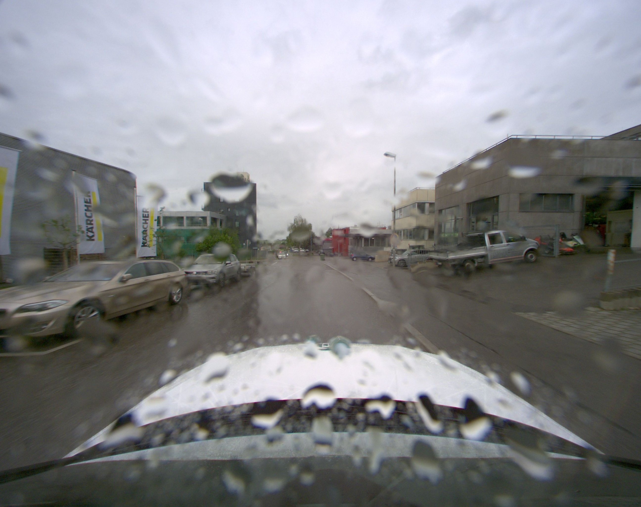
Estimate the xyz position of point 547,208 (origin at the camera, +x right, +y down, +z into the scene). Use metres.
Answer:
(15.02, -2.91, 16.20)

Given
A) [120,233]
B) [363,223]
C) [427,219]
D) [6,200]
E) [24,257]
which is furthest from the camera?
[363,223]

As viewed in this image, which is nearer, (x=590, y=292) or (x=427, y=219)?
(x=590, y=292)

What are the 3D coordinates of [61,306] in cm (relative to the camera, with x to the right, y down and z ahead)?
(-473, 96, 429)

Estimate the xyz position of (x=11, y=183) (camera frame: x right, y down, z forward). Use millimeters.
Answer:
(-11899, -2559, 9107)

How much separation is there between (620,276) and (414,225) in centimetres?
2408

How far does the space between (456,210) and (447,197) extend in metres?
1.86

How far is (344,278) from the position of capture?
13741 mm

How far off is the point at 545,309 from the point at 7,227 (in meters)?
18.0

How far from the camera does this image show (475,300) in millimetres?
7089

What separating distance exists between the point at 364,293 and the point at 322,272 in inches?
391

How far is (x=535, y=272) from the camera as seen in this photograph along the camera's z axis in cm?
1020

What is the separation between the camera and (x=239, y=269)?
14.0 metres

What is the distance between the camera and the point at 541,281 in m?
8.59

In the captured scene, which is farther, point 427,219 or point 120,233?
point 427,219

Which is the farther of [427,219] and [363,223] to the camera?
[363,223]

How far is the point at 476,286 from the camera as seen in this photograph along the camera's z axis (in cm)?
912

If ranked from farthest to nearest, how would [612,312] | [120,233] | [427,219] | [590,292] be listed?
1. [427,219]
2. [120,233]
3. [590,292]
4. [612,312]

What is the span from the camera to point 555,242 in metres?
13.4

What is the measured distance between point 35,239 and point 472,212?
30087 millimetres

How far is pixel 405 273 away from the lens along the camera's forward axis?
1566 centimetres

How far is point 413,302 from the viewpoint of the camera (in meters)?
6.94

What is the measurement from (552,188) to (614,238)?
29.8 feet
